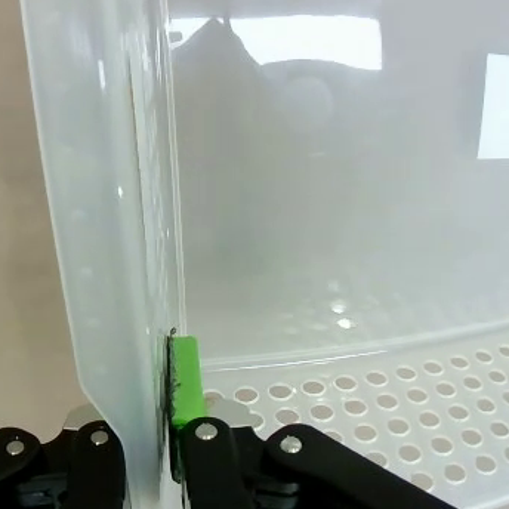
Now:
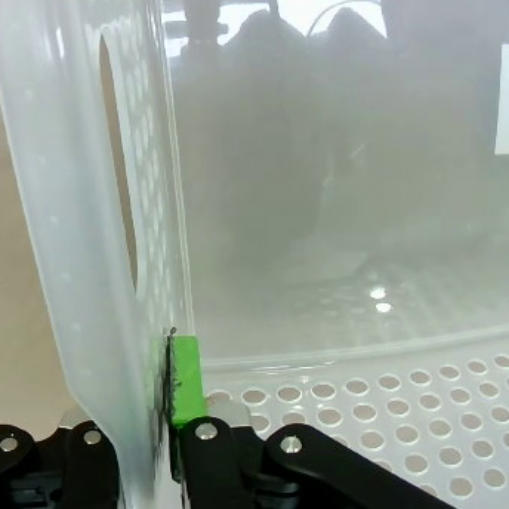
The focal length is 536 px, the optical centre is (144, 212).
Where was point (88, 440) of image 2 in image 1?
on the gripper
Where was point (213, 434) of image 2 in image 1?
on the gripper
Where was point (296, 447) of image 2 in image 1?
on the gripper
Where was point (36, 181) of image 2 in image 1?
moved
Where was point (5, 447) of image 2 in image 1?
on the gripper
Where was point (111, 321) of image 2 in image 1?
moved
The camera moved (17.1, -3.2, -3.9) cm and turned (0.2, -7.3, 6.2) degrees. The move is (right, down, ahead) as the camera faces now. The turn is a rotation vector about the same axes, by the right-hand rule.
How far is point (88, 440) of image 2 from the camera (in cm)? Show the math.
Same point in image 1: it moves with the camera, so can't triangulate
Estimated depth ≈ 9.4 cm
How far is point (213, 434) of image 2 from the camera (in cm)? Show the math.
Same point in image 1: it moves with the camera, so can't triangulate
Estimated depth ≈ 9.6 cm
